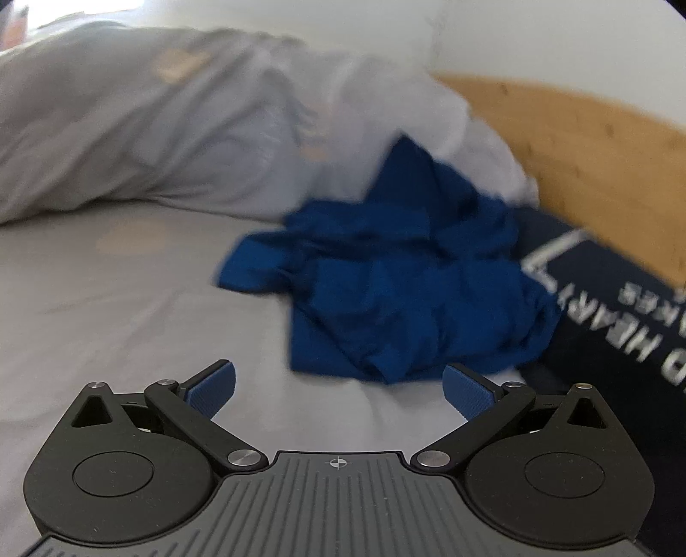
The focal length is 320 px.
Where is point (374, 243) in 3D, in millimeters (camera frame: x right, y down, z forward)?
(42, -52, 368)

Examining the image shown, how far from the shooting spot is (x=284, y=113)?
422 mm

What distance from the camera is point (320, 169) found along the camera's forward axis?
0.441 m

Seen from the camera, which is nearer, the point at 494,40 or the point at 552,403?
the point at 552,403

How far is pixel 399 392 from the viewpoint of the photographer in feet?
0.740

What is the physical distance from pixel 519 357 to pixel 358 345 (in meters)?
0.160

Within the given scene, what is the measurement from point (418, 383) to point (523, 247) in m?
0.267

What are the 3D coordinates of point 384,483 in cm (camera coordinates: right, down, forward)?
(0.8, 3.5, 5.0)

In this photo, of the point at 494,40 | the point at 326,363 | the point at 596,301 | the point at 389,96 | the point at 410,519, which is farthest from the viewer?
the point at 494,40

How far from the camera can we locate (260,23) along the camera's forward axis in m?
0.763

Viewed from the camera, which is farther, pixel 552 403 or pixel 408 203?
pixel 408 203

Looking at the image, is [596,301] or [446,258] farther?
[446,258]

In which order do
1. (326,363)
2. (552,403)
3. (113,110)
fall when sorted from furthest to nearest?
(113,110) > (326,363) > (552,403)

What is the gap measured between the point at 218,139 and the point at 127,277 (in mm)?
254

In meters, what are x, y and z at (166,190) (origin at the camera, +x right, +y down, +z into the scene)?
(-0.257, -0.148, 0.424)

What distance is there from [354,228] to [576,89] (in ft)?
2.111

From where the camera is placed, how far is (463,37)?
791 mm

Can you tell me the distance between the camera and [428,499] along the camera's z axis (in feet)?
0.149

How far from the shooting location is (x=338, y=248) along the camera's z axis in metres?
0.353

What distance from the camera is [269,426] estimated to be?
177 mm

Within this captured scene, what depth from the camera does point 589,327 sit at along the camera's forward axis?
0.242 m

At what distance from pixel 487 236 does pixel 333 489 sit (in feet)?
1.335

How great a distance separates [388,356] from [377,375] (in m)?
0.016
